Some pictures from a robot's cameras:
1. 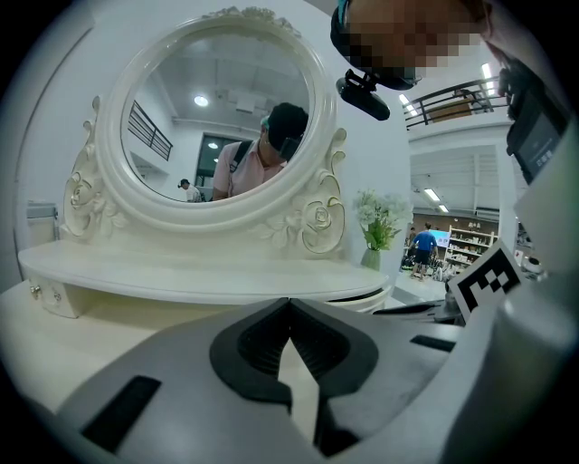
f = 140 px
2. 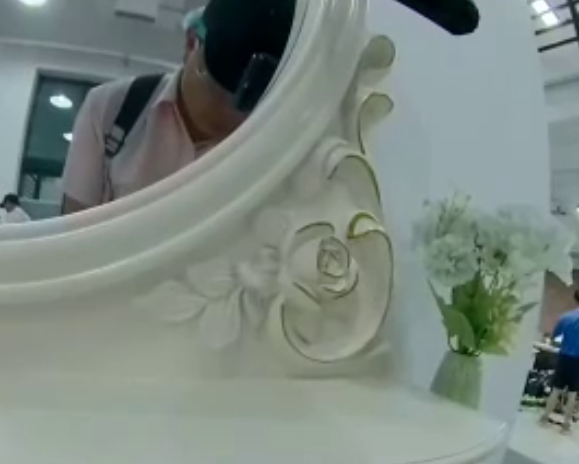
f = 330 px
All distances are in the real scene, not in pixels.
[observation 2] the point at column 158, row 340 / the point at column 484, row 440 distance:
9.1 in
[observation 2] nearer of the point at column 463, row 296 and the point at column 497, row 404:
the point at column 463, row 296
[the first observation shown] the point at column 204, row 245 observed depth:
8.6 in
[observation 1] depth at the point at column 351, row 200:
14.3 in
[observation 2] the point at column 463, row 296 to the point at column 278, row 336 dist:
7.1 in
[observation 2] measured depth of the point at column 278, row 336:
9.8 in
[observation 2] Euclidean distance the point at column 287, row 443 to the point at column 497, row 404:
24.5 in
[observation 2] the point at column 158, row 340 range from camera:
8.2 in
